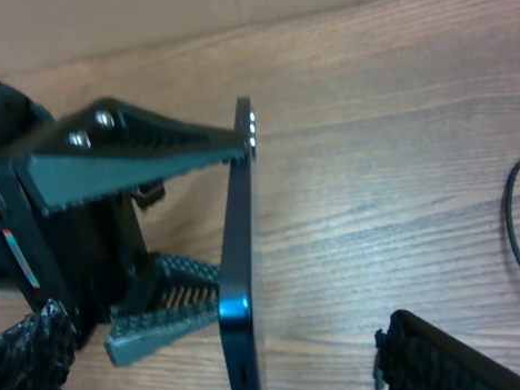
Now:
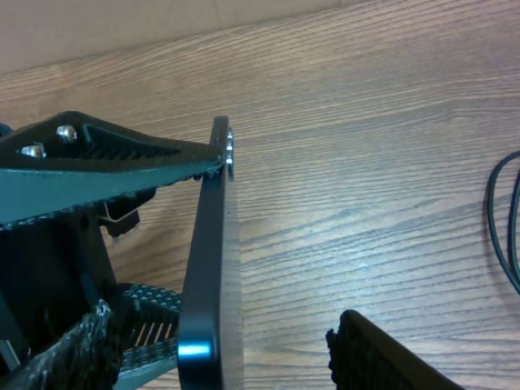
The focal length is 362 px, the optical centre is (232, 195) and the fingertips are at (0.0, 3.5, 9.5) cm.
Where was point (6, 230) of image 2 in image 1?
[61, 210]
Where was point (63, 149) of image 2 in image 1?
[104, 135]
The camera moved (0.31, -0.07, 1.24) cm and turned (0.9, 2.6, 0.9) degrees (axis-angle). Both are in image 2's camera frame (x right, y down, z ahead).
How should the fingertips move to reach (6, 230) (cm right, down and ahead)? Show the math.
Match in image 1: (61, 210)
Lens distortion: small, but the shift is too small to rely on once the turn is undone
Estimated depth ≈ 12.3 cm
Right of the camera = (x - centre x) × depth / focal length = (6 - 232) × 12.3 / 362 = -7.7 cm
Down from the camera = (y - centre y) × depth / focal length = (230 - 195) × 12.3 / 362 = 1.2 cm
Offset = (right, down, depth) - fingertips = (-7.7, 1.2, 12.3) - (0.0, 3.5, 9.5) = (-7.7, -2.3, 2.8) cm
Would closing now pinch that exact spot? no
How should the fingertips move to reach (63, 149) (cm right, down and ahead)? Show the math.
Match in image 1: (104, 135)
Lens distortion: small
Corrected for the turn = (104, 135) rotated by (-0.9, -2.6, -0.9) degrees = (85, 142)
Disparity in x = 85 - 63 = 22 px
Pixels from centre = 85 - 232 = -147 px
Depth = (focal length × move right - pixels from centre × move ahead) / disparity = (362 × 0.31 - (-147) × 1.24) / 22 = (112.22 - (-182.28)) / 22 = 294.5 / 22 = 13.4 cm
Right of the camera = (x - centre x) × depth / focal length = (63 - 232) × 13.4 / 362 = -6.3 cm
Down from the camera = (y - centre y) × depth / focal length = (149 - 195) × 13.4 / 362 = -1.7 cm
Offset = (right, down, depth) - fingertips = (-6.3, -1.7, 13.4) - (0.0, 3.5, 9.5) = (-6.3, -5.2, 3.9) cm
Would closing now pinch that exact spot? no
